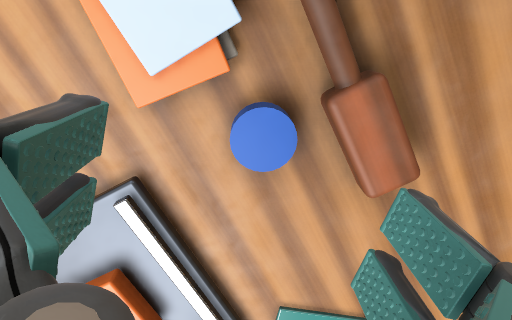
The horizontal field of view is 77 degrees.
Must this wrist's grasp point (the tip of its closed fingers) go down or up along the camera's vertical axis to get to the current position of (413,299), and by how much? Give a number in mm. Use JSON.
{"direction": "down", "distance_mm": 31}

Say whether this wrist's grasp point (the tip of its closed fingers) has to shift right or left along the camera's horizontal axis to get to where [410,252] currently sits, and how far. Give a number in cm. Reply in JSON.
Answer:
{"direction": "right", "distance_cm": 5.8}

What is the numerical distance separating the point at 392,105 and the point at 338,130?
4.4 cm

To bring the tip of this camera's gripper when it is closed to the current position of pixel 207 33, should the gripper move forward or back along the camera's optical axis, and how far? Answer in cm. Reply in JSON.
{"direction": "forward", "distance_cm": 11.0}

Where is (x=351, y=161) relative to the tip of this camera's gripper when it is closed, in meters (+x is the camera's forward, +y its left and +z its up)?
(0.139, -0.083, 0.016)

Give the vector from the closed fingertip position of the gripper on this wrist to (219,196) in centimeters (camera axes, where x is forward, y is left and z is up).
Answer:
(18.0, 3.0, -1.7)

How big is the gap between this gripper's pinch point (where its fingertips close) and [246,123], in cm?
14.0

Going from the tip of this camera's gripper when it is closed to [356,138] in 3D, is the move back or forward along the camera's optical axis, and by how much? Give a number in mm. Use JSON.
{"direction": "forward", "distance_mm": 127}

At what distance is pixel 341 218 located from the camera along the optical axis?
1.054 ft

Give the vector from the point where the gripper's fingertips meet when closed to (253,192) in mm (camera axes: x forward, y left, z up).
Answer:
(180, -2, -13)

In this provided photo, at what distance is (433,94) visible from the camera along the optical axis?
27.9 cm

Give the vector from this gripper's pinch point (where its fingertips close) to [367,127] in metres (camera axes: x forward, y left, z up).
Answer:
(0.124, -0.091, 0.043)

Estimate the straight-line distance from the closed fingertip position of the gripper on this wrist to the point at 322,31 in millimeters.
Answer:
157

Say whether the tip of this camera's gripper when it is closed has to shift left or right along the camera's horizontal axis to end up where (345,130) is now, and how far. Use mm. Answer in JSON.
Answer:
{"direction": "right", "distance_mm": 74}

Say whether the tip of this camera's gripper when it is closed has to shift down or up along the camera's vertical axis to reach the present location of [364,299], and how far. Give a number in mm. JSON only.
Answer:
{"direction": "down", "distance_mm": 38}

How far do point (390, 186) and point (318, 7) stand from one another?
0.501 ft

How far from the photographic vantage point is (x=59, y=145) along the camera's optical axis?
8.5 centimetres

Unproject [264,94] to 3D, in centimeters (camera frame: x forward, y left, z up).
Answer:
(27.5, -0.7, 5.6)

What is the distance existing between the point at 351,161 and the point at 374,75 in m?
0.070

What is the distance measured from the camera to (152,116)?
0.279m
